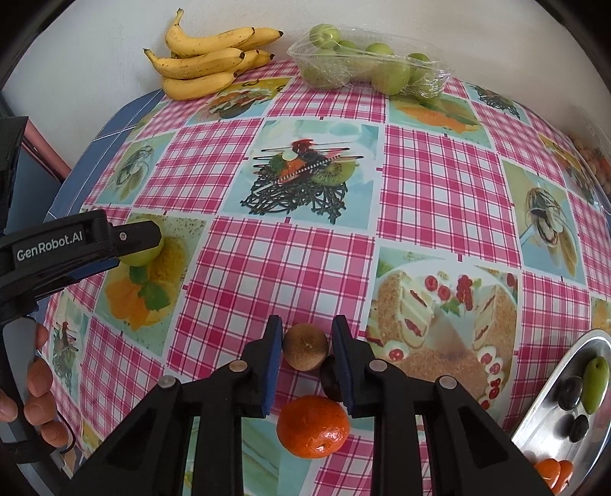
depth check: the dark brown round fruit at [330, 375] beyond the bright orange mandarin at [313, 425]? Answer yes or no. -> yes
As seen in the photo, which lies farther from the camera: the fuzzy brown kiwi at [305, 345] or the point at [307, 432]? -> the fuzzy brown kiwi at [305, 345]
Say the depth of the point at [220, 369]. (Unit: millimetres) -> about 72 mm
